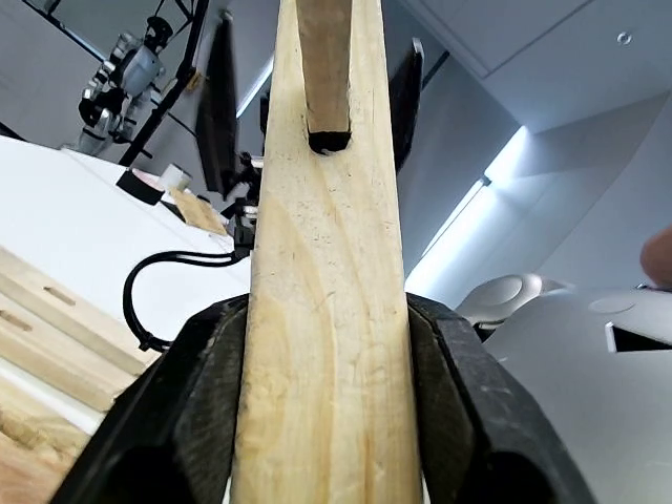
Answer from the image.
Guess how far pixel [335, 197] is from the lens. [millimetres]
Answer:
About 92 mm.
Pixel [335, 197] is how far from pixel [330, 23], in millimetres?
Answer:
About 40 mm.
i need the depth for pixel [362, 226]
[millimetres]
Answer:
About 89 mm.
